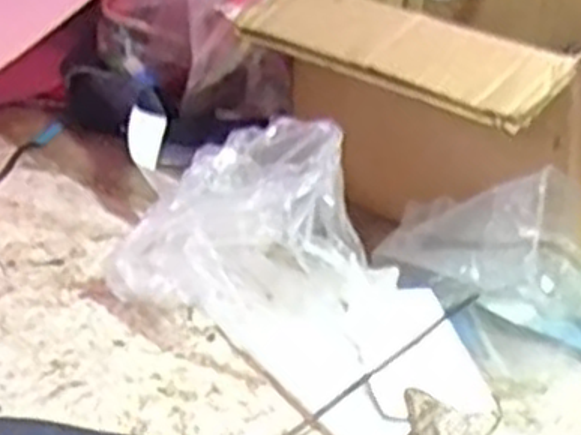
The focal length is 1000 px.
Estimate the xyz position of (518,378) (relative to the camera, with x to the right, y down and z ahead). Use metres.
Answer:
(0.114, 0.081, 0.509)

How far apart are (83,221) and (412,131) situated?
25.4 centimetres

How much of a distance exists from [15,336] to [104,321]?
4.7 centimetres

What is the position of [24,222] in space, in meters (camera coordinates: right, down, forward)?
(-0.170, 0.003, 0.634)

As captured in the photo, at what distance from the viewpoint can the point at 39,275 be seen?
0.574 m

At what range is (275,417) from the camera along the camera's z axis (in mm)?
475

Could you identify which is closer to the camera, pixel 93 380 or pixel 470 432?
pixel 470 432

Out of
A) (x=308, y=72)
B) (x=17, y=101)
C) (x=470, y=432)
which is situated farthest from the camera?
(x=17, y=101)

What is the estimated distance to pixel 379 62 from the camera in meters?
0.563

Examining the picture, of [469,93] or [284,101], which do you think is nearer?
[469,93]

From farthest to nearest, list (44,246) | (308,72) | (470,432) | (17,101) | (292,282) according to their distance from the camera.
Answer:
(17,101) > (308,72) > (44,246) > (292,282) > (470,432)

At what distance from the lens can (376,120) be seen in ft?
2.395

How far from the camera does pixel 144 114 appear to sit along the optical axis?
672 millimetres

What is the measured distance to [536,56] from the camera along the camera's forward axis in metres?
0.535

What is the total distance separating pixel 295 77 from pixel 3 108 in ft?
0.841

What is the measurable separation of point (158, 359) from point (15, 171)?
257mm

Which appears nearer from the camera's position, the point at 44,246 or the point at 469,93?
the point at 469,93

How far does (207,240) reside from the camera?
49.8 cm

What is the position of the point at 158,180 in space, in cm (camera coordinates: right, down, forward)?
(-8.2, -2.3, 61.6)

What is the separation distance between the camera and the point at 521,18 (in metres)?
0.677

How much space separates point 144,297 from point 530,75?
23.5 centimetres

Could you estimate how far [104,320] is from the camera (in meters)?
0.538

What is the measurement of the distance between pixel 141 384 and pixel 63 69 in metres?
0.402
